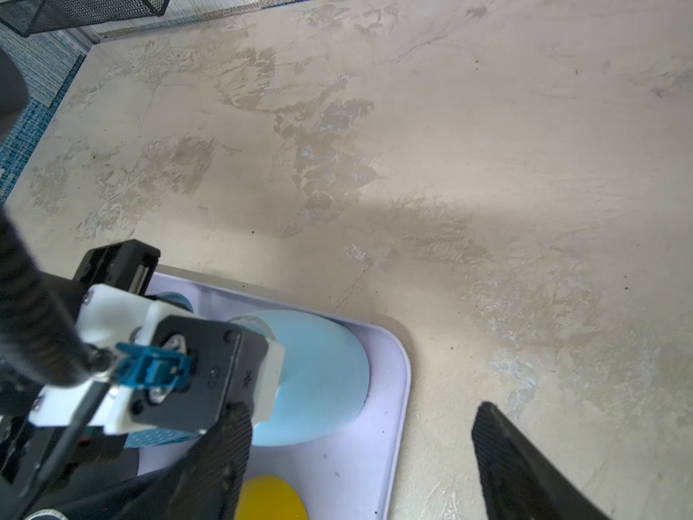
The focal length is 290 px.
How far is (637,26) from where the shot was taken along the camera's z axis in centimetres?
25.2

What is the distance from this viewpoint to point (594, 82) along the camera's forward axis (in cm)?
25.0

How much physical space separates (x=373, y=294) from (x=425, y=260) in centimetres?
5.5

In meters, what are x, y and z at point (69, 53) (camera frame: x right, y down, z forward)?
(-0.570, -0.399, 0.633)

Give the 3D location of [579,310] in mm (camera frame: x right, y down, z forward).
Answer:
(173, 35, 207)

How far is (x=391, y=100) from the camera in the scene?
1.054ft

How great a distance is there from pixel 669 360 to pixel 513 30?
311mm

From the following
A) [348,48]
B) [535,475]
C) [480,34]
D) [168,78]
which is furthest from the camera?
[168,78]

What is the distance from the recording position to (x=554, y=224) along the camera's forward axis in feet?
0.751

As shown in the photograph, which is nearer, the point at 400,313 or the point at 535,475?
the point at 535,475

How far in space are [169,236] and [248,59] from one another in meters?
0.263

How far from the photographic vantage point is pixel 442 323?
0.237 m

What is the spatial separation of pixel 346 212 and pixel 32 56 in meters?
0.749

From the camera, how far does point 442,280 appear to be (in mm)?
247

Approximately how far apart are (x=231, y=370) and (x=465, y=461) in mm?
187

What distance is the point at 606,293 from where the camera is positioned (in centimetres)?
20.4

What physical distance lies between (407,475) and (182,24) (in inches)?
27.65

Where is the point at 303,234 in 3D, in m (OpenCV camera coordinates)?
(-0.044, -0.025, 0.309)

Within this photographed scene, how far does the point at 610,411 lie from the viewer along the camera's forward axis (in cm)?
18.5

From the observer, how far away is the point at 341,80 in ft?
1.170

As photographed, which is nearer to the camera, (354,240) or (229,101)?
(354,240)

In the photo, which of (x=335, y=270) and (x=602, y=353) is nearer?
(x=602, y=353)

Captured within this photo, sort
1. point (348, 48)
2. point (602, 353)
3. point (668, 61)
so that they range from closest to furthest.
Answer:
point (602, 353) → point (668, 61) → point (348, 48)
